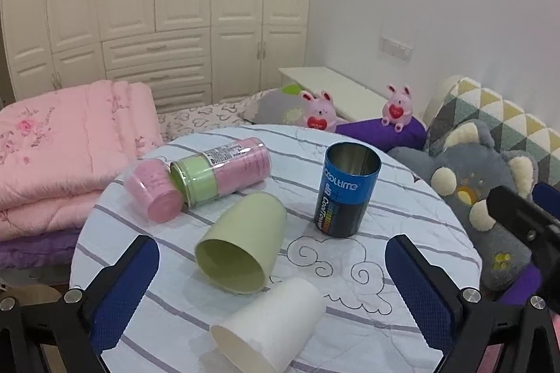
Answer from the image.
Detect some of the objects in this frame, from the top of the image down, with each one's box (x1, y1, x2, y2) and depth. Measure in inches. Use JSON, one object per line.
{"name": "pink rabbit figurine", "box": [381, 85, 413, 133], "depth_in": 35.7}
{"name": "pink rabbit figurine", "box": [302, 91, 341, 132], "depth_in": 30.6}
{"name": "gray plush toy", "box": [388, 120, 538, 291], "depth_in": 27.7}
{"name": "pink cup", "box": [208, 138, 271, 196], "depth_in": 14.9}
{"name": "blue black metal can", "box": [314, 142, 381, 238], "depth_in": 13.2}
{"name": "pink cup", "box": [124, 159, 183, 223], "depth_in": 12.8}
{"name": "light green cup", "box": [195, 192, 286, 294], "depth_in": 12.1}

